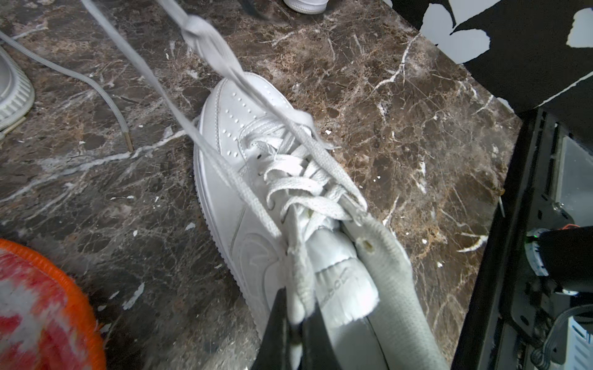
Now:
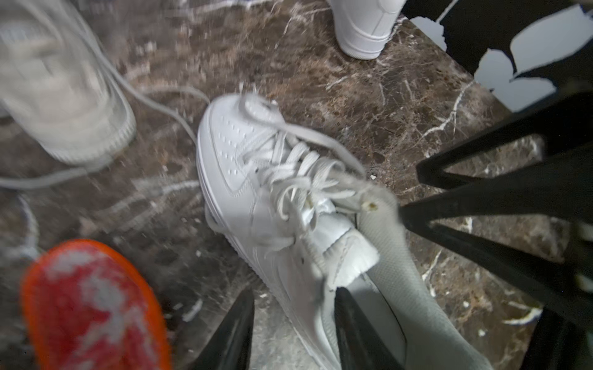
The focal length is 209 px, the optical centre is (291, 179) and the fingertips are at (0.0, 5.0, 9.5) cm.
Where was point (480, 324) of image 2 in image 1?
[437, 257]
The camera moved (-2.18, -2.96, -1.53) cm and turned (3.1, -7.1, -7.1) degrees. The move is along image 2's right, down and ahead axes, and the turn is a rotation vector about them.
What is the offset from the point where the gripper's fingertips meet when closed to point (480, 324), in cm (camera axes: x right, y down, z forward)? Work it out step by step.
Match in image 1: (437, 257)
Lens distortion: small, but non-square pixels can throw off triangulation
Estimated depth ≈ 21.9 cm
Right of the camera ≈ 19.9 cm
Down from the camera ≈ 14.4 cm
Offset = (right, down, depth) − fingertips = (19.9, 14.4, 21.9) − (0.0, 5.0, 9.5) = (19.9, 9.4, 12.4) cm
Would the fingertips close on that exact spot? no
